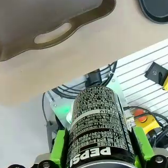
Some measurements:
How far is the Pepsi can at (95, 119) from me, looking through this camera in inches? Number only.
5

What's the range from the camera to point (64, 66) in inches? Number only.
17

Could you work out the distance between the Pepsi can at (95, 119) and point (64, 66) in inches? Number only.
12

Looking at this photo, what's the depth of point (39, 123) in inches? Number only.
63

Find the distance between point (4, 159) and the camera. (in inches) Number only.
68

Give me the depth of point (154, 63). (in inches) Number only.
24

